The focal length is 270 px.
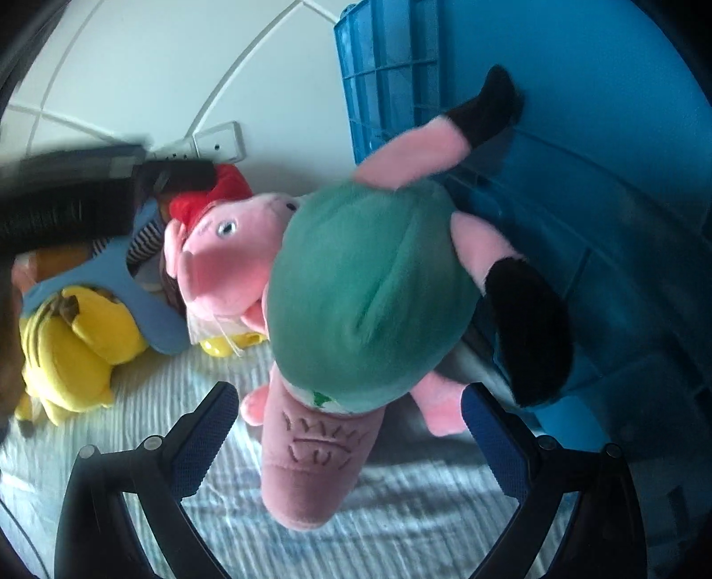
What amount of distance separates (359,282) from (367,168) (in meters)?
0.039

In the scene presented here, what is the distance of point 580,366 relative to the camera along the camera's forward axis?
7.2cm

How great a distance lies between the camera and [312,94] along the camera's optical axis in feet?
1.369

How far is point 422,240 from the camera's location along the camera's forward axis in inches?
3.00

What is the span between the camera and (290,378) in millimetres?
99

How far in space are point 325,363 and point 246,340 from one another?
0.576 ft

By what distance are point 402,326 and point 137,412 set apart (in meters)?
0.272

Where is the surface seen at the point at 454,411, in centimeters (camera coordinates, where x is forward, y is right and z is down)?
(13.9, 5.8, 6.0)

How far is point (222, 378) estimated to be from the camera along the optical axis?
22.2cm

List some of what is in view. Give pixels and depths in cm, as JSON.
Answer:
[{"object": "striped white cloth", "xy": [401, 526], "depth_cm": 13.1}, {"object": "green-dressed plush pig", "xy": [370, 294], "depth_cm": 7.3}]

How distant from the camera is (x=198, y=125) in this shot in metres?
0.377

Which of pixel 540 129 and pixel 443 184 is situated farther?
pixel 443 184

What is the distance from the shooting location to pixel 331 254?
0.078m

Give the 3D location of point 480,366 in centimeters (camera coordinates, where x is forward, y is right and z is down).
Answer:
(20.6, 10.7, 5.2)

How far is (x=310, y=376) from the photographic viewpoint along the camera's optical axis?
90mm

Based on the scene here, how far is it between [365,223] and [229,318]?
14.4 cm

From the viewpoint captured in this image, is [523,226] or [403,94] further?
[403,94]
